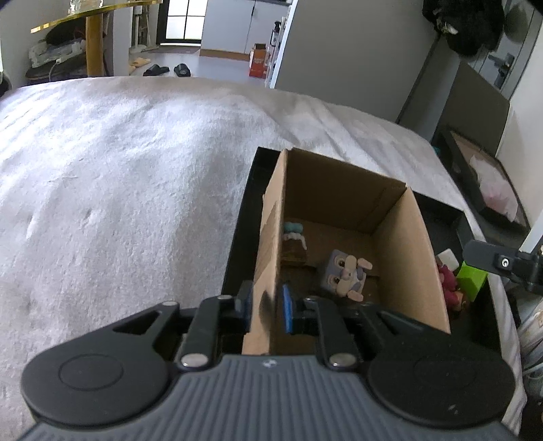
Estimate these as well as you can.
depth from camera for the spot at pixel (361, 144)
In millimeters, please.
522 mm.

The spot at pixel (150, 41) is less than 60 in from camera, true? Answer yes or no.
No.

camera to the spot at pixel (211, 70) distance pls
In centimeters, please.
196.1 cm.

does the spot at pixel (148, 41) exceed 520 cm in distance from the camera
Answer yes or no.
No.

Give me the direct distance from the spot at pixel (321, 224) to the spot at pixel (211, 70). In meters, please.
2.249 m.

